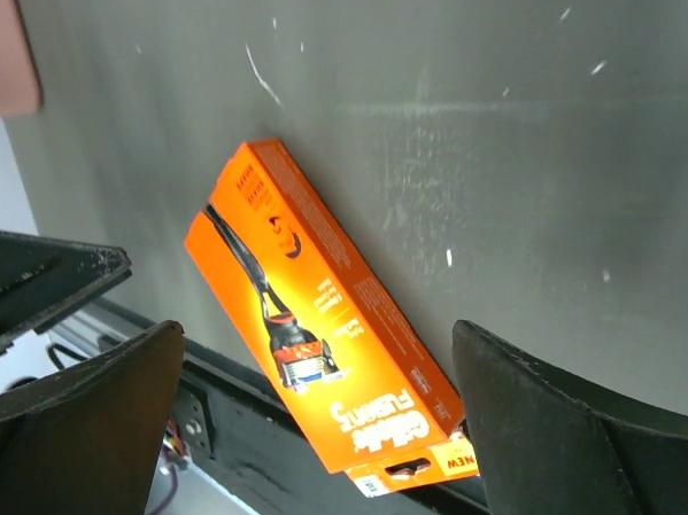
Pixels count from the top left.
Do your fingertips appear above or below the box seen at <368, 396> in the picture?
above
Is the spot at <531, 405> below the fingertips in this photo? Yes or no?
yes
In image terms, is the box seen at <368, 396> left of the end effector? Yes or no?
no
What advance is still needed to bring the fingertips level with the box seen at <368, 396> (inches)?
0.7
